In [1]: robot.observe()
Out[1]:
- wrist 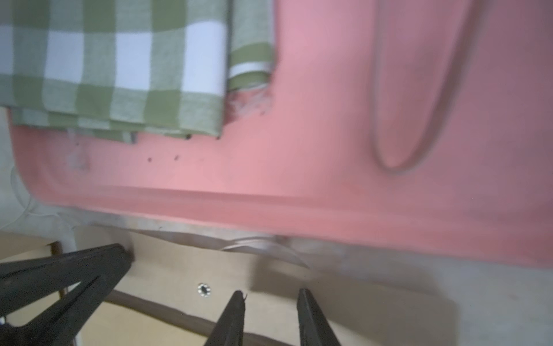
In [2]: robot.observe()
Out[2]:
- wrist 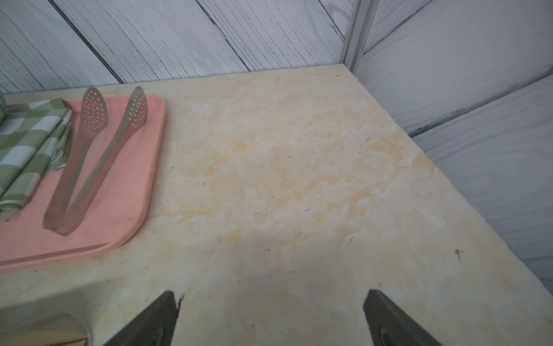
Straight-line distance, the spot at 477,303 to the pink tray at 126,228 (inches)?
Roughly 11.6 inches.
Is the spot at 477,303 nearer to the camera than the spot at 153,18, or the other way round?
Looks like the spot at 477,303.
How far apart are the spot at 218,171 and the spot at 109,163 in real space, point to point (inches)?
I get 4.7 inches.
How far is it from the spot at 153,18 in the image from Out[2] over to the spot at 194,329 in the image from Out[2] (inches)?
approx 15.6 inches
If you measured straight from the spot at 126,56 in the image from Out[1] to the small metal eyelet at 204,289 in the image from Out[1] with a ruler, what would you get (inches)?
Roughly 4.7 inches in a straight line.
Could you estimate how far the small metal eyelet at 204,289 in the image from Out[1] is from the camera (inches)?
Somewhere near 4.4 inches.
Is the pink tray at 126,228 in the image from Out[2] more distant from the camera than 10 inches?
no
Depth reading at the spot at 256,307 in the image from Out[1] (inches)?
Close to 4.0 inches.
